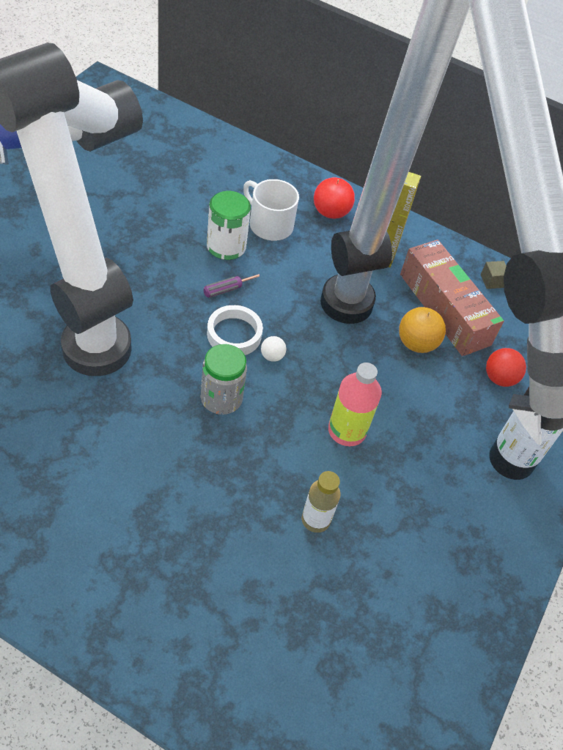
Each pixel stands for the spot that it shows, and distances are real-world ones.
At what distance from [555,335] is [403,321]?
58.4 centimetres

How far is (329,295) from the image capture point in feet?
4.900

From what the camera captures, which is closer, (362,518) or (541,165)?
(541,165)

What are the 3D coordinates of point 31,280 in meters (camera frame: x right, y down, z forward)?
(-0.442, -0.166, 1.478)

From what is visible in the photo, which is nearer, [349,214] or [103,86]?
[103,86]

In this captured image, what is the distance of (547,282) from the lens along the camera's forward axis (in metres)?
0.827

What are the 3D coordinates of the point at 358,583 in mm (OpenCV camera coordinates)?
(112, 303, 1218)

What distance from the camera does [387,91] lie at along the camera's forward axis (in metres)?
1.836

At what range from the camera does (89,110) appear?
47.86 inches

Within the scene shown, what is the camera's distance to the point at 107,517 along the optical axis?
4.042 ft

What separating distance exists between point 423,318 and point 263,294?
0.294m

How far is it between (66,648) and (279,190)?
0.919 metres

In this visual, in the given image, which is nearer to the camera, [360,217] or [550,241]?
[550,241]

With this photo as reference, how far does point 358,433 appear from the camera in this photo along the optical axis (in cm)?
132.6

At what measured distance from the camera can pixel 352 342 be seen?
1.482 m

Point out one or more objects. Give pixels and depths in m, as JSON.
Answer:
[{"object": "bottle", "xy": [322, 502], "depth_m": 1.186}]

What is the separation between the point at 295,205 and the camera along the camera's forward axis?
156.2cm

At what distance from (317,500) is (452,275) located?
0.544 meters
